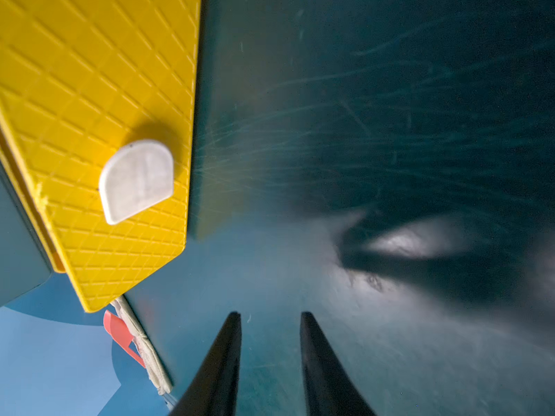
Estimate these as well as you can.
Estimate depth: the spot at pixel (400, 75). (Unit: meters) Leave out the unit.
0.07
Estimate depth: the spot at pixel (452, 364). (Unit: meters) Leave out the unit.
0.09
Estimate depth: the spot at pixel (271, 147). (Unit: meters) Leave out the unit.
0.10
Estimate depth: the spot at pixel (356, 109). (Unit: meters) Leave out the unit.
0.08
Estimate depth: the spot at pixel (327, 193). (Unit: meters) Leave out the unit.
0.10
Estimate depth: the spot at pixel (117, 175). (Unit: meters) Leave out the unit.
0.10
